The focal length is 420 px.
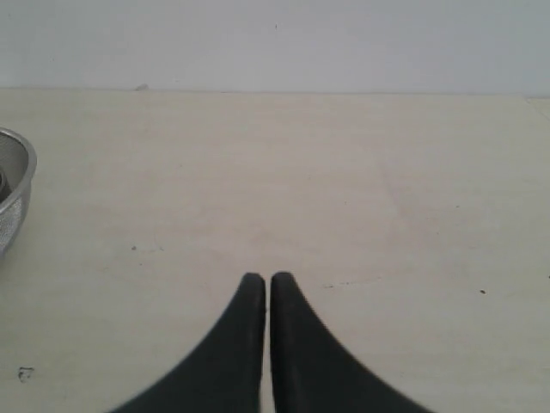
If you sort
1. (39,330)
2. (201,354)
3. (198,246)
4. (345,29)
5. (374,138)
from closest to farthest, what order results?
(201,354) < (39,330) < (198,246) < (374,138) < (345,29)

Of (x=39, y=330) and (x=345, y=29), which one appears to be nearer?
(x=39, y=330)

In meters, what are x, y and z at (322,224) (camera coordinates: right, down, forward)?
(0.047, 0.035, 0.406)

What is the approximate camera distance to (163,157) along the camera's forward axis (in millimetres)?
505

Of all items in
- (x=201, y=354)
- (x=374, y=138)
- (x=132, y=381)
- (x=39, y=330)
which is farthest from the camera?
(x=374, y=138)

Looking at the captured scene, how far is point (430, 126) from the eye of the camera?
0.569 metres

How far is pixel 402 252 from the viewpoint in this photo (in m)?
0.376

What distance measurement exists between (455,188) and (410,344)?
0.213m

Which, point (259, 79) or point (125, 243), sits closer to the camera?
point (125, 243)

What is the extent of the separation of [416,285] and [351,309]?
2.43 inches

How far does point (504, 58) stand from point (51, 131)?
0.636 meters

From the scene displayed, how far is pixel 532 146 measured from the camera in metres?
0.527

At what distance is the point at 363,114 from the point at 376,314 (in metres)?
0.345

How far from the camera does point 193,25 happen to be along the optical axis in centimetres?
60.9

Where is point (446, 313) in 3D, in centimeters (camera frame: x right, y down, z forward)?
(13.1, 9.5, 32.4)

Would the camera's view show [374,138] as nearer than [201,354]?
No

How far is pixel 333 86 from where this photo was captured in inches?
25.78

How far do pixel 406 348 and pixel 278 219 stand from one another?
0.165m

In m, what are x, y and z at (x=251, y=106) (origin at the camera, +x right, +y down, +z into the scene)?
(-0.033, -0.121, 0.624)

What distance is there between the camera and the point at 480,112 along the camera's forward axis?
60.6cm

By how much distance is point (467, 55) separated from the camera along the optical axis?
0.619 m

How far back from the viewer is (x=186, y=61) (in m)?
0.642

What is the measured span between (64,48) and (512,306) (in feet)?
2.159
